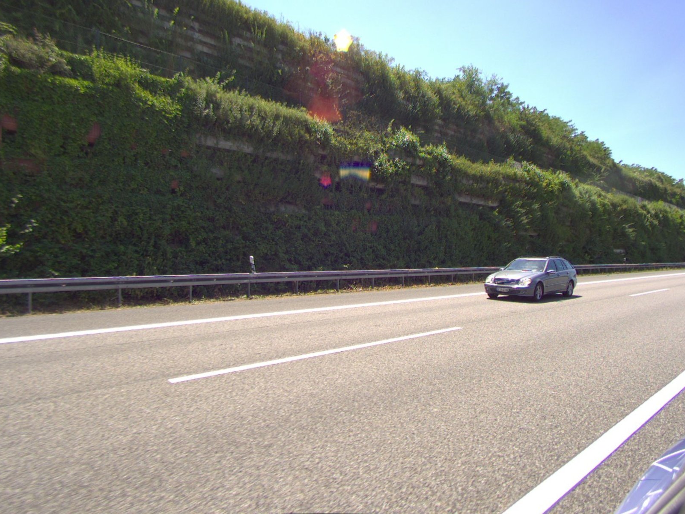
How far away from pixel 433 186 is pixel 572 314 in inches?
652

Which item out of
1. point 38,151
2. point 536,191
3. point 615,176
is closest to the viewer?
point 38,151

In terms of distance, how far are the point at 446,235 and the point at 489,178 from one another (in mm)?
7916

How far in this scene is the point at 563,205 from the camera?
39422 mm

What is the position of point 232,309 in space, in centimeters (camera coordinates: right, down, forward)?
(-279, 128, 1065)

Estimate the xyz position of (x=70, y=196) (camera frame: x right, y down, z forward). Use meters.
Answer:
(-8.55, -1.82, 13.01)

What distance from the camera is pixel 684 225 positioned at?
240 ft

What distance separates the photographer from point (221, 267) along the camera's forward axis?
15754 mm

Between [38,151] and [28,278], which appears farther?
[38,151]

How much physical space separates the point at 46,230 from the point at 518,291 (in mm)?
14909

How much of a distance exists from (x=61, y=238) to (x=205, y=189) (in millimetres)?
5218

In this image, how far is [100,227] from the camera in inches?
526

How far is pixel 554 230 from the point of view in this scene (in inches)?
1446

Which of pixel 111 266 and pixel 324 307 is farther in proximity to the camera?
pixel 111 266

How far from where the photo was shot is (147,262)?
45.6 feet

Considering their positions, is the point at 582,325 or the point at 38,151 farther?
the point at 38,151

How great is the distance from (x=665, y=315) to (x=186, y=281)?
12.5 metres

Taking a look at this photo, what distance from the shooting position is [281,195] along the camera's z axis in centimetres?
1906

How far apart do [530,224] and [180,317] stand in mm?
31216

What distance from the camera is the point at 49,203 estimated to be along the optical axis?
1251cm

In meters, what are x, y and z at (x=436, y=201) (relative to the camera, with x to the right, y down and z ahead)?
(5.73, -3.26, 26.22)

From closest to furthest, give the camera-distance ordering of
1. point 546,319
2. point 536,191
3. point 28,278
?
point 546,319
point 28,278
point 536,191

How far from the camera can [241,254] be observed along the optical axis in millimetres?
16501
